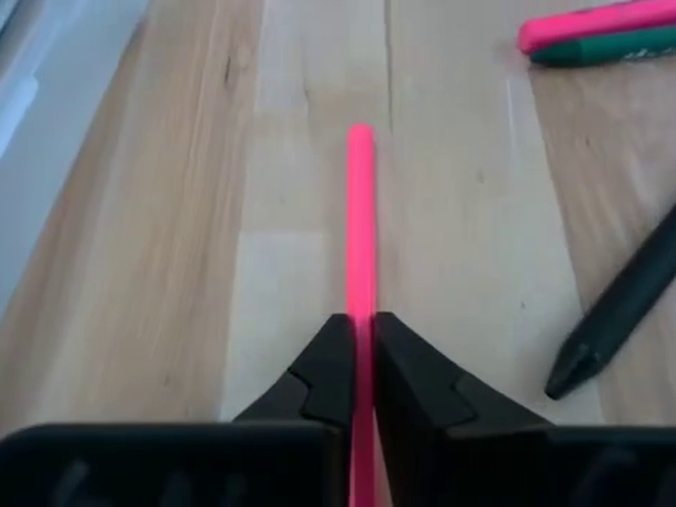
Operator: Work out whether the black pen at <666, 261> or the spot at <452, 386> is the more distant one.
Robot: black pen at <666, 261>
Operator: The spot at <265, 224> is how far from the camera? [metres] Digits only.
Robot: 0.117
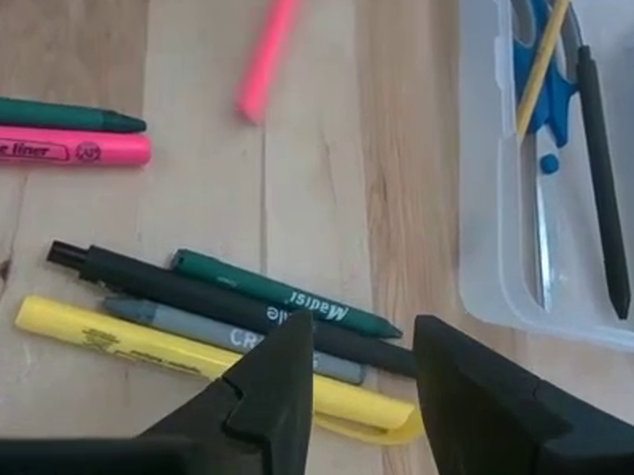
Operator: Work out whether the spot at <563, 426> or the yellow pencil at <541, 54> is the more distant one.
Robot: yellow pencil at <541, 54>
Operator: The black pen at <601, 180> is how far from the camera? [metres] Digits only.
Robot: 0.265
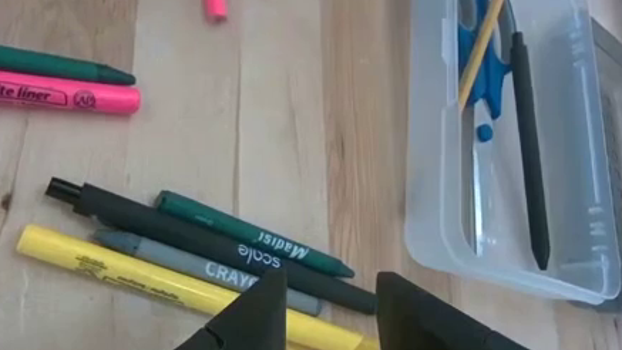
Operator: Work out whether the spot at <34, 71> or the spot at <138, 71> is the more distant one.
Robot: spot at <138, 71>
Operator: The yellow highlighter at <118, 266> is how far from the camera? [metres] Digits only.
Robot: 0.139
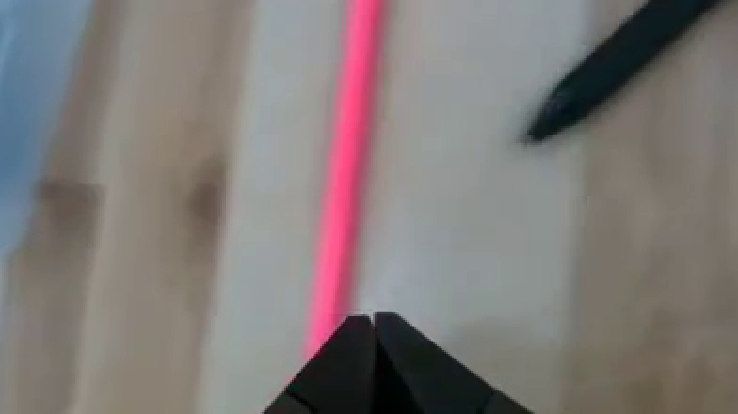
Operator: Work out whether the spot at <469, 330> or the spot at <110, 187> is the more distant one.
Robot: spot at <110, 187>
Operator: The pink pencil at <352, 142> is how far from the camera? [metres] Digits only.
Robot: 0.155
